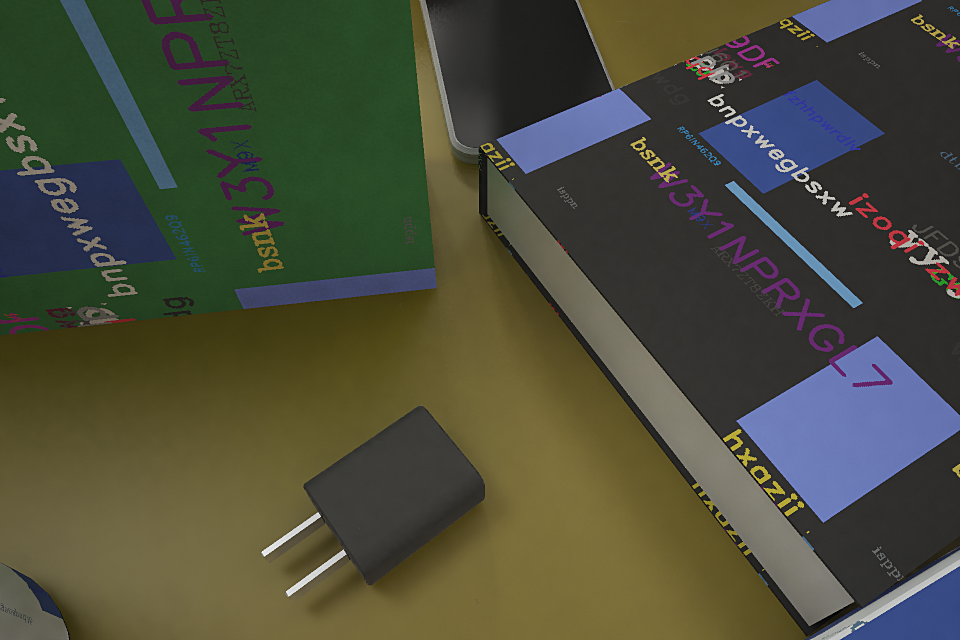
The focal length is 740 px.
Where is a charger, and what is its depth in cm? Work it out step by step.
Position in the image: (387, 499)
Edges: (330, 466), (402, 560)
Span in the image = √((402 - 330)² + (560 - 466)²) = 118 px
Real span ≈ 3.2 cm
Distance from the camera = focal length · real span / span in the image = 740 · 3.2 / 118 = 20.1 cm
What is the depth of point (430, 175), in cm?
28.3
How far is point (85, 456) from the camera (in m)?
0.220
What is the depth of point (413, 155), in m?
0.200
